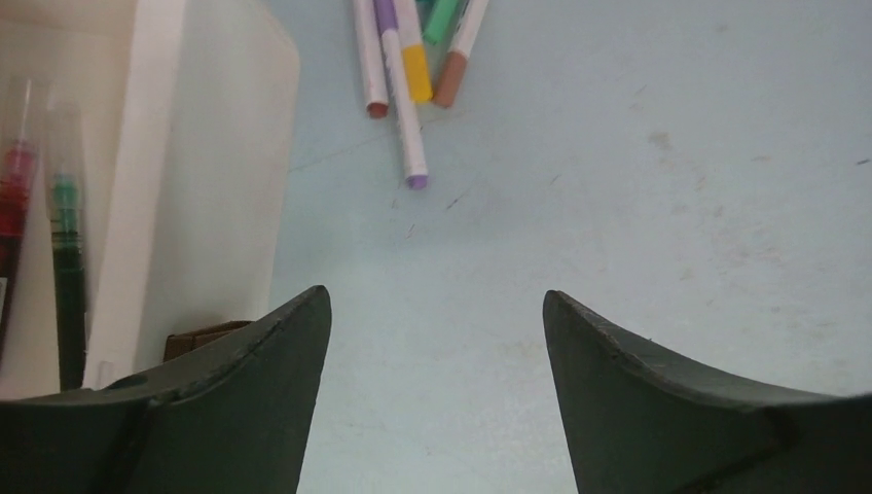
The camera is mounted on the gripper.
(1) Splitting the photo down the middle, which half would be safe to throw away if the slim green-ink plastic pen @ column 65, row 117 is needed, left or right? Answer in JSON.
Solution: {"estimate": "right"}
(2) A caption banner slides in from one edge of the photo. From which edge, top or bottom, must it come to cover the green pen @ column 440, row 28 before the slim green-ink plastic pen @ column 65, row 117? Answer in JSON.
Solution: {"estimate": "top"}
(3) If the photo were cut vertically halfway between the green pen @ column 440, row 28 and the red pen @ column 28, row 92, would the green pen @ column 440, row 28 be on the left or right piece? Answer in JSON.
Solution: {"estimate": "right"}
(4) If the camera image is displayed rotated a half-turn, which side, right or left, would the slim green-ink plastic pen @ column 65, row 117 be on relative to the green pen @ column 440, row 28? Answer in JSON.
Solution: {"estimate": "right"}
